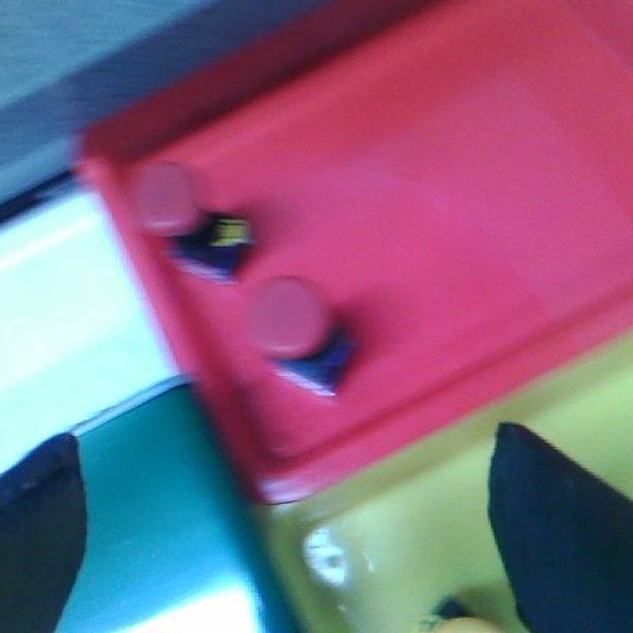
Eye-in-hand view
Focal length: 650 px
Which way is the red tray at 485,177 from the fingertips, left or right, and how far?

10.9cm to the right

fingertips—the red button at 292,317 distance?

Approximately 16.2cm

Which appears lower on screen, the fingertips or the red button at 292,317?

The fingertips

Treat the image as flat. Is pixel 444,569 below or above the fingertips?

Below

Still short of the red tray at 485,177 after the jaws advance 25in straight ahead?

Nope

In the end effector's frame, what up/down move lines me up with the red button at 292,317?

3.3cm down

